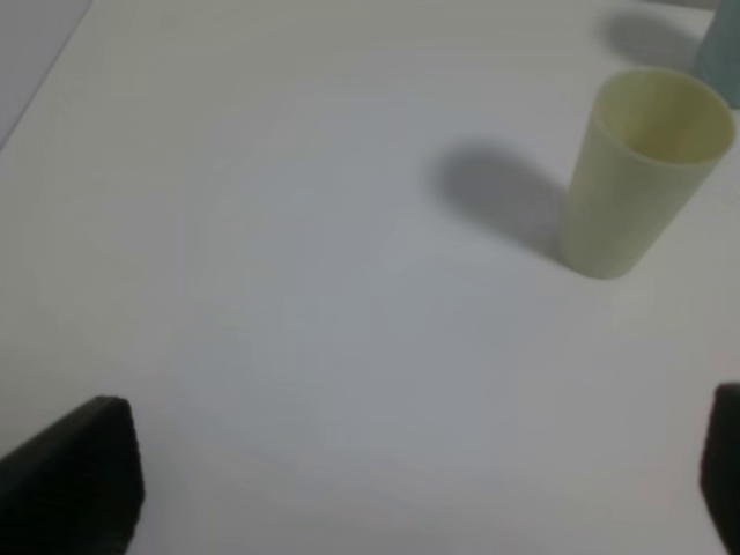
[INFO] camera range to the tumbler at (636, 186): 32 centimeters
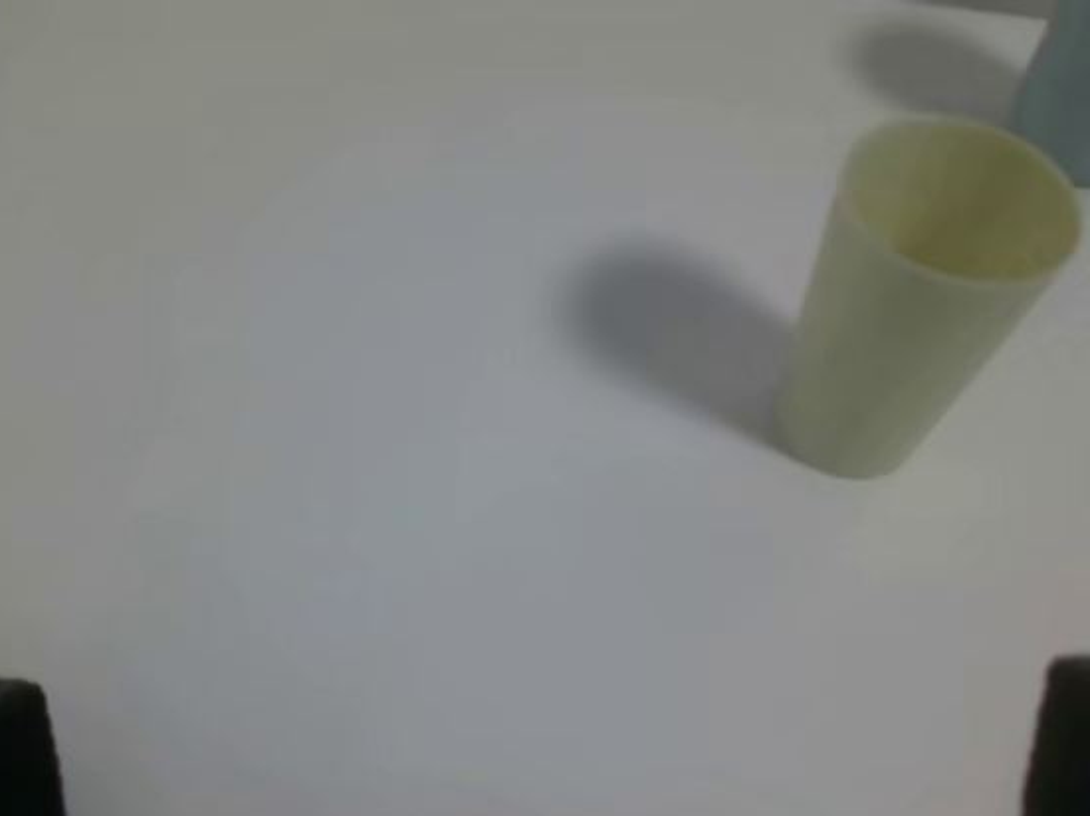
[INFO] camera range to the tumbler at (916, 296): 31 centimeters
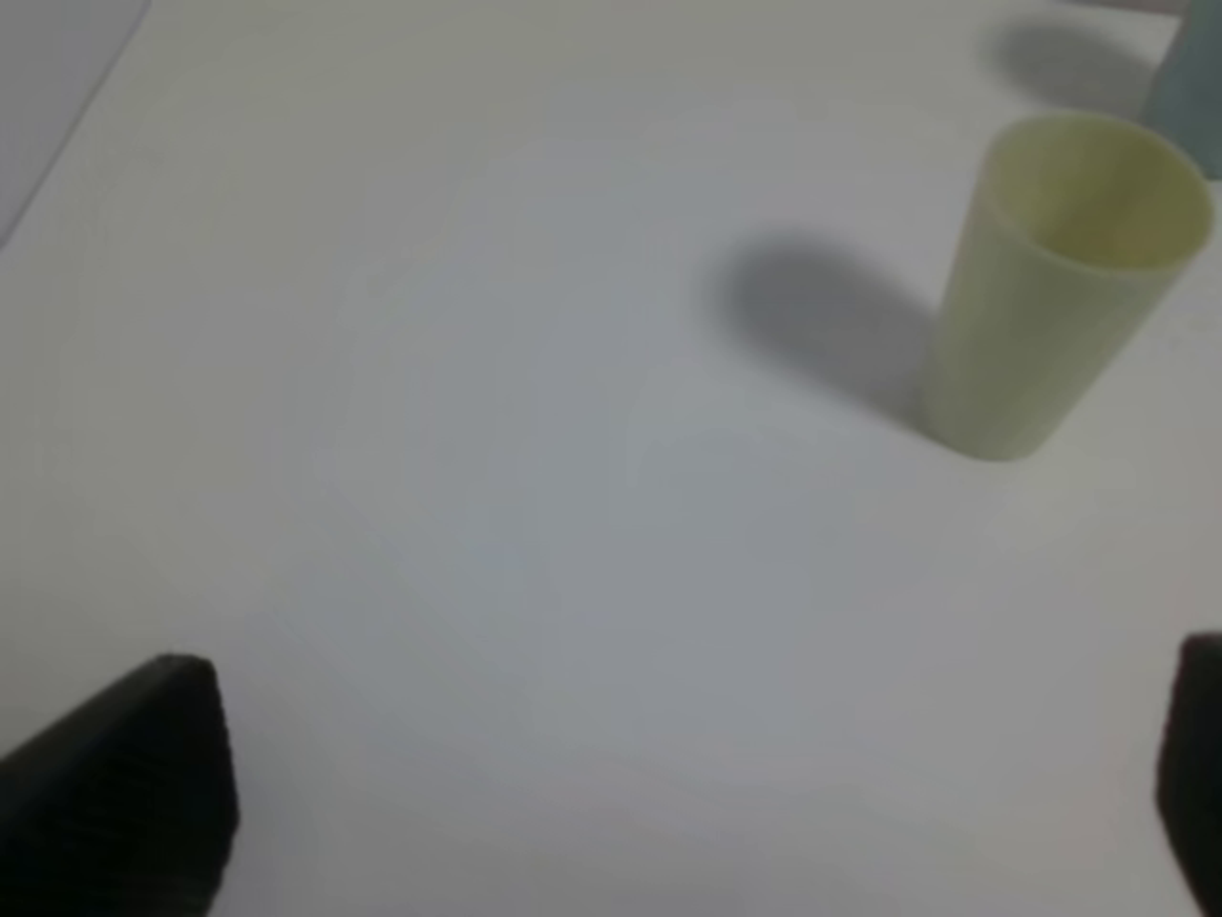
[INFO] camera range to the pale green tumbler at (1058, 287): 31 centimeters
